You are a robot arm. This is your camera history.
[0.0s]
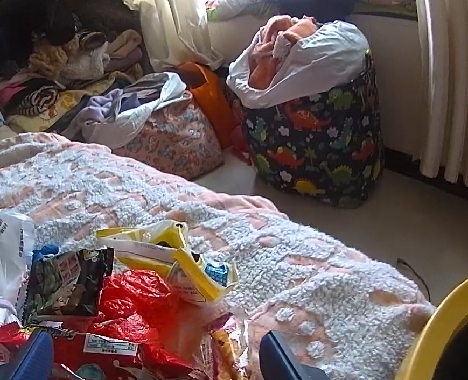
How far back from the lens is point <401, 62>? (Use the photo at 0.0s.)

104.3 cm

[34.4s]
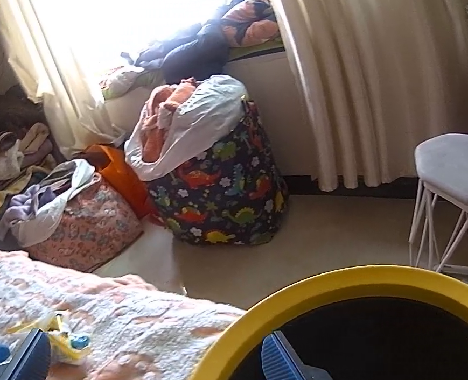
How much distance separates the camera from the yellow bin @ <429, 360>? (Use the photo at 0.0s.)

13.1 cm

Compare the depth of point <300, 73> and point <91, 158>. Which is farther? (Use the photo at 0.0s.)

point <300, 73>

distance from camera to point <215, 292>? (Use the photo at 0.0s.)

18.4 cm

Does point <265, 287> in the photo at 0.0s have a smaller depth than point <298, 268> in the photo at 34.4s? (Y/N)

Y

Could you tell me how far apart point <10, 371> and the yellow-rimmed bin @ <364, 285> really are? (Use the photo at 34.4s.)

26.5 cm

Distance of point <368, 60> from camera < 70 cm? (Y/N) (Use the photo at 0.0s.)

N

